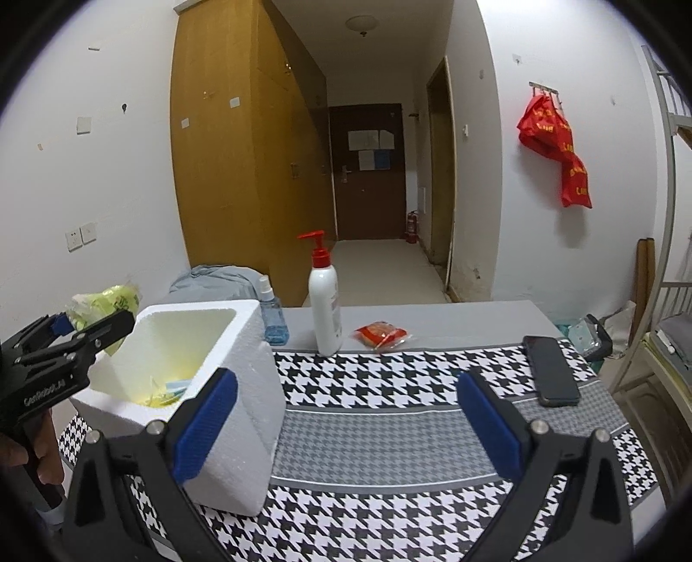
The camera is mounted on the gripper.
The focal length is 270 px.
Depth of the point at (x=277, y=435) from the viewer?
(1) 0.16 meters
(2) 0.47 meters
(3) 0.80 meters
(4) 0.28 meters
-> 4
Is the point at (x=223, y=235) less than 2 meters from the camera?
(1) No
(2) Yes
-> 2
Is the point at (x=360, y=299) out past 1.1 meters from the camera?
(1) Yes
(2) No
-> 1
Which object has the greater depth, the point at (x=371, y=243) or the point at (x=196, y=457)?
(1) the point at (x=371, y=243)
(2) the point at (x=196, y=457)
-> 1
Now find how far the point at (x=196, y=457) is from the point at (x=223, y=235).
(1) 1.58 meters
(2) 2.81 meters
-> 1
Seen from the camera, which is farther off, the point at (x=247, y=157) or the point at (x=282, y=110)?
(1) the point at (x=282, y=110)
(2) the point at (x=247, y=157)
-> 1
